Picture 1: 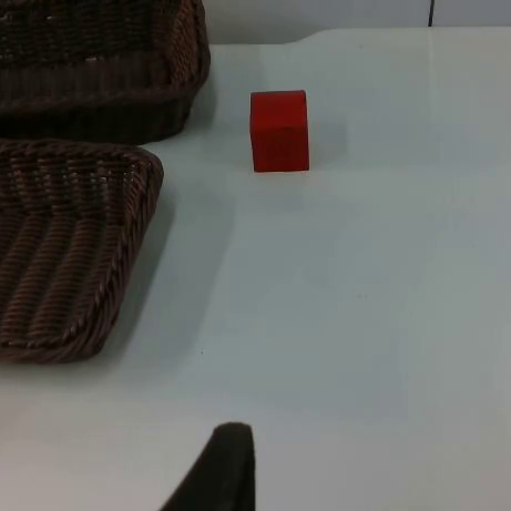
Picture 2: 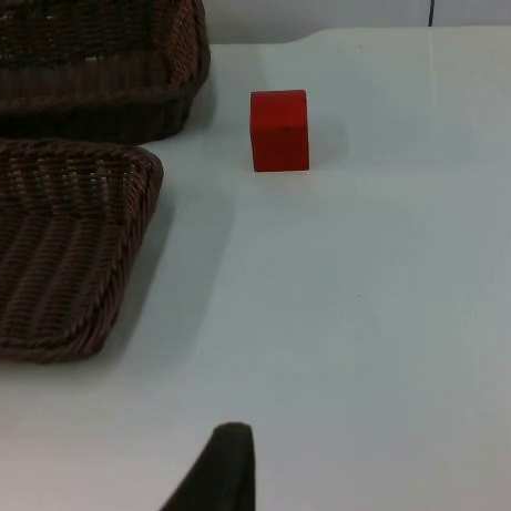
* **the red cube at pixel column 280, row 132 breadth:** 4.8 cm.
